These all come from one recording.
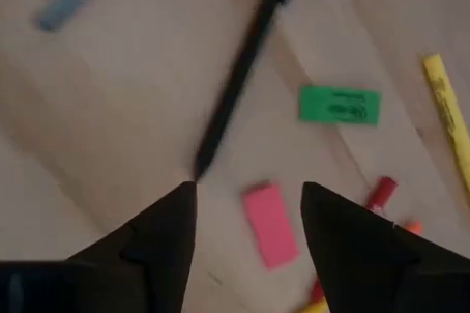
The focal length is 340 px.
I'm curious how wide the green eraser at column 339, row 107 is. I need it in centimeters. 2.0 centimetres
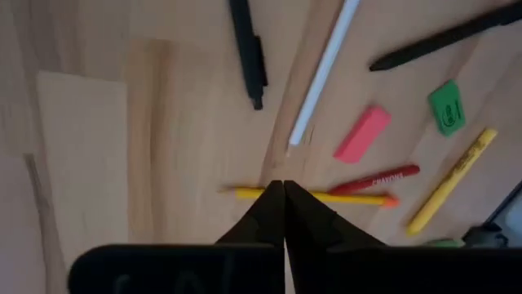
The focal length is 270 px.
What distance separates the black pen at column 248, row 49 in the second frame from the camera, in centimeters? 14.6 centimetres
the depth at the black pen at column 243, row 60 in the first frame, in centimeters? 17.3 centimetres
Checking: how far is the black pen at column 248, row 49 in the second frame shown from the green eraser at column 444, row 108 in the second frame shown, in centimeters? 17.1 centimetres
